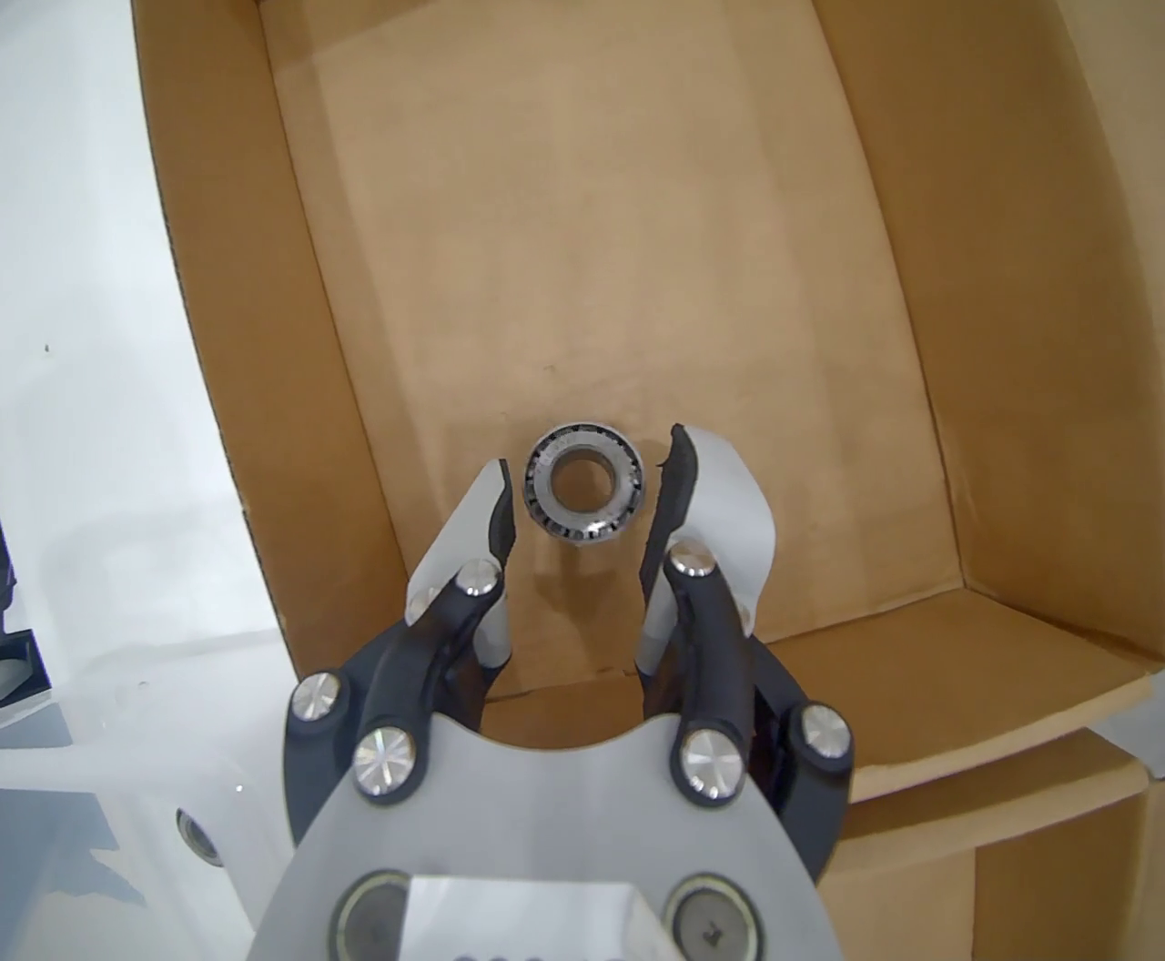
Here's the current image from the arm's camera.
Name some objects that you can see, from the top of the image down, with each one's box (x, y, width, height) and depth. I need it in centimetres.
- brown cardboard box: [136, 0, 1029, 961], 13.5 cm
- metal roller bearing: [523, 422, 121, 121], 13.3 cm

